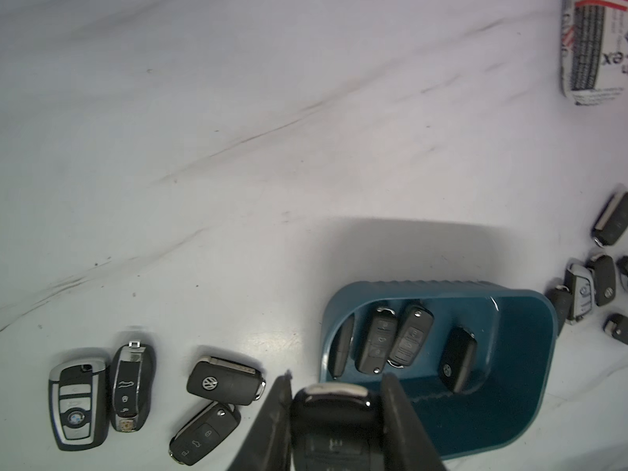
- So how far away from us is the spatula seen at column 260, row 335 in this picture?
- This photo doesn't show any spatula.
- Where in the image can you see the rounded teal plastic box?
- column 524, row 367
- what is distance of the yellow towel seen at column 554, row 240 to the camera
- I can't find the yellow towel in this picture.
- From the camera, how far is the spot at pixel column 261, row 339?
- It's 26.8 cm away.
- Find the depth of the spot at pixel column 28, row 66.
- That's 20.0 cm.
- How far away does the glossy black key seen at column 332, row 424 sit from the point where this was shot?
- Close to 7.9 cm.
